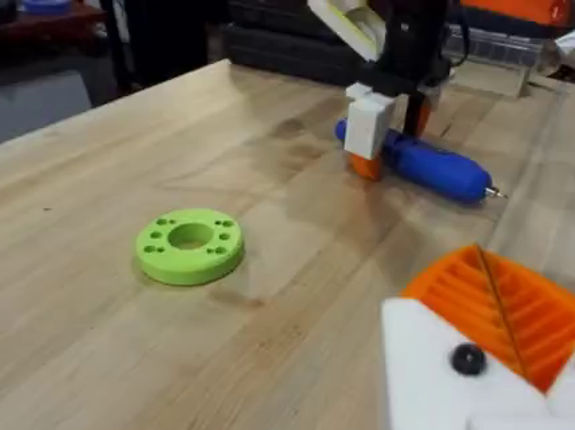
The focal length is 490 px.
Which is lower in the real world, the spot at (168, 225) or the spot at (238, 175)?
It's the spot at (238, 175).
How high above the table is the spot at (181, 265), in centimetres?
Its height is 2.0 centimeters.
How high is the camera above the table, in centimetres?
It's 28.6 centimeters up.
